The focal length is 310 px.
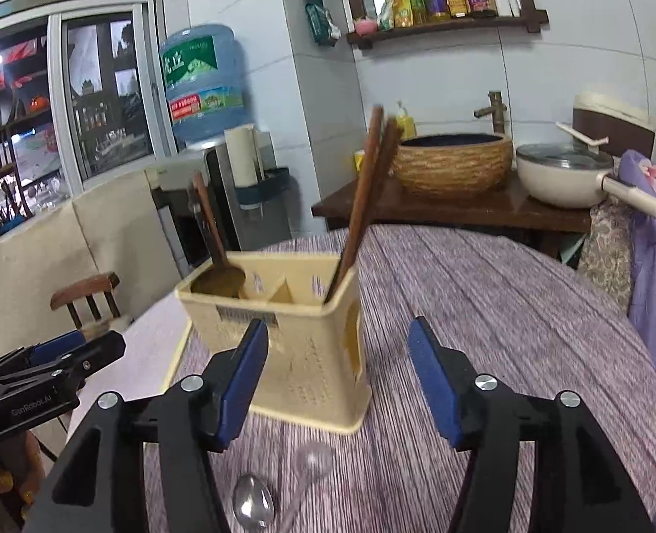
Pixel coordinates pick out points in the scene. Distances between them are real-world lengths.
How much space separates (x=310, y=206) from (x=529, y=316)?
31.64 inches

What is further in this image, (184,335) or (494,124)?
(494,124)

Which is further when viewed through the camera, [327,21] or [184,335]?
[327,21]

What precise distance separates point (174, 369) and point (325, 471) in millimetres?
255

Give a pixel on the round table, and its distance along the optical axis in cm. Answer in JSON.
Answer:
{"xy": [510, 322], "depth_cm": 32.7}

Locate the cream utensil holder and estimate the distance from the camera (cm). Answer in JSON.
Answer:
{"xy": [287, 322], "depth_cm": 19.1}

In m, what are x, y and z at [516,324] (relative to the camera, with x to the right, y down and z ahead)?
(0.231, 0.076, 0.320)

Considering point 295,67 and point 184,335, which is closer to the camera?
point 184,335

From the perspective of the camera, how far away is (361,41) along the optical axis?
3.045 ft

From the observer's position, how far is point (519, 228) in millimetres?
632

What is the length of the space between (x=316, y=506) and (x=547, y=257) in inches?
19.28

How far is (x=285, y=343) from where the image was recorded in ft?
0.68

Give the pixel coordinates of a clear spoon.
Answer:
[312, 460]

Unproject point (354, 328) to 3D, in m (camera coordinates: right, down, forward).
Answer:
(0.020, 0.048, 0.232)

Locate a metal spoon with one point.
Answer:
(253, 503)

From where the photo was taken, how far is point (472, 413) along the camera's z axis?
68 millimetres

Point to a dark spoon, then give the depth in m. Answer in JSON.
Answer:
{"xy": [218, 279], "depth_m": 0.269}

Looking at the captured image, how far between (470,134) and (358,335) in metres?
0.92

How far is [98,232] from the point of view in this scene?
78.9cm

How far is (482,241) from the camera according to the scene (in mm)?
514

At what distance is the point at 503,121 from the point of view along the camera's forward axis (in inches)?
31.63

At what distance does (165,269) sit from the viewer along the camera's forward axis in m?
1.03
